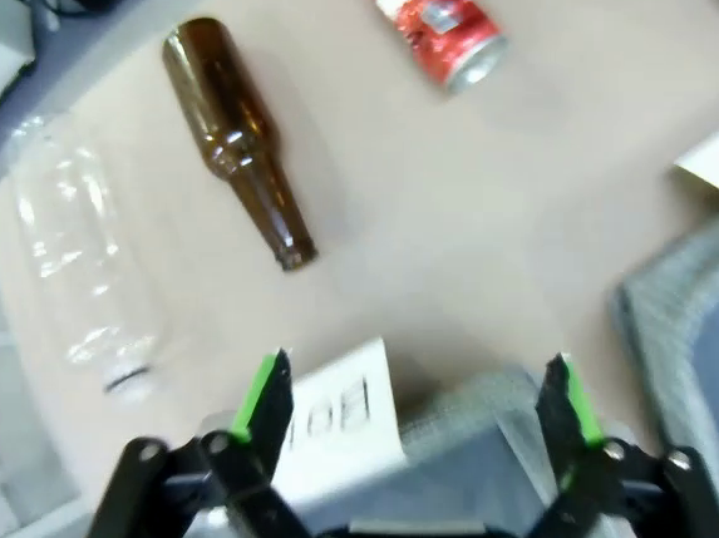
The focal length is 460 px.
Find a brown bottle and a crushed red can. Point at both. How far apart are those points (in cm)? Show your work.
Brown bottle: at (236, 136), depth ≈ 26.7 cm
Crushed red can: at (456, 42), depth ≈ 24.6 cm
Difference across the image ≈ 14.4 cm
Depth difference = 26.7 − 24.6 = 2.1 cm
Total distance = √(difference across the image² + depth difference²) = √(14.4² + 2.1²) = 14.6 cm
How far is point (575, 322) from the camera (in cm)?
27.9
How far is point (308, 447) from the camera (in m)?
0.241
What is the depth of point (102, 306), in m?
0.328
